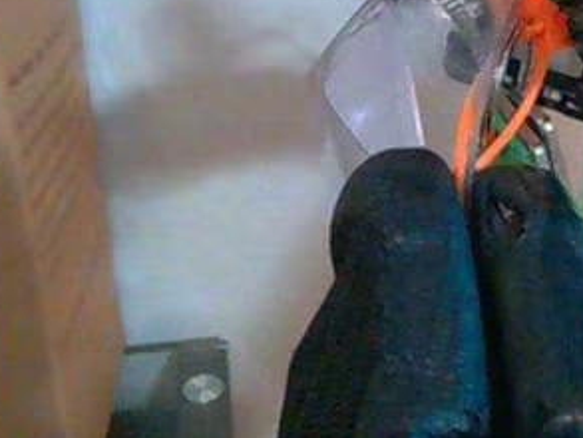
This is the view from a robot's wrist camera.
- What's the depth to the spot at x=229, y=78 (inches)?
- 22.8 inches from the camera.
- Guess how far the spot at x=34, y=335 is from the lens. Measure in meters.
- The camera is 0.448 meters from the spot at x=34, y=335.
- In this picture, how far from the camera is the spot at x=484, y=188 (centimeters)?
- That's 8.5 centimeters.
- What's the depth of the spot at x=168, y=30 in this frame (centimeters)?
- Around 55.7 centimeters.
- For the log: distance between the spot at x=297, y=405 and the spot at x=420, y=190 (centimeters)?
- I'd say 2.7 centimeters.
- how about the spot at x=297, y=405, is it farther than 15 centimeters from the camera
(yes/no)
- No
